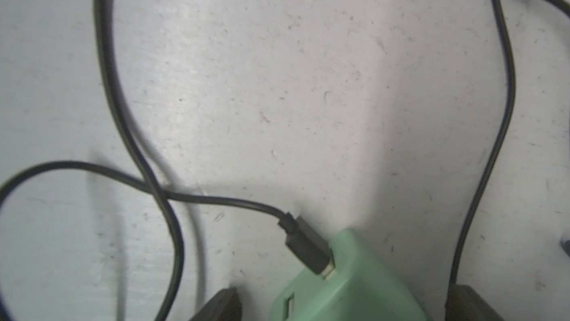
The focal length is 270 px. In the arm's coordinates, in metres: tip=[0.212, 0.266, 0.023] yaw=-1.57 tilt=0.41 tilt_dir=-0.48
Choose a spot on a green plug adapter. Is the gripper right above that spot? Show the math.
Green plug adapter: at (352, 309)
Spot straight below the gripper: (335, 296)
Error right in the picture ≈ 0.000 m
Error up in the picture ≈ 0.009 m (measured in the arm's xy plane; from this camera angle, the point appears below the landing spot)
Picture right, in the arm's axes = (cos(yaw), sin(yaw)) = (cos(-1.57), sin(-1.57)) = (0.001, -1.000)
Picture up, in the arm's axes = (-sin(yaw), cos(yaw)) = (1.000, 0.001)
Move = error right · picture right + error up · picture up = 0.000 · (0.001, -1.000) + 0.009 · (1.000, 0.001) = (0.009, 0.000) m
Target = tip + move = (0.212, 0.266) + (0.009, 0.000) = (0.221, 0.266) m
Distance to move = √(0.009² + 0.000²) = 0.009 m
Lined up (within 0.02 m)? 0.009 < 0.02, so yes
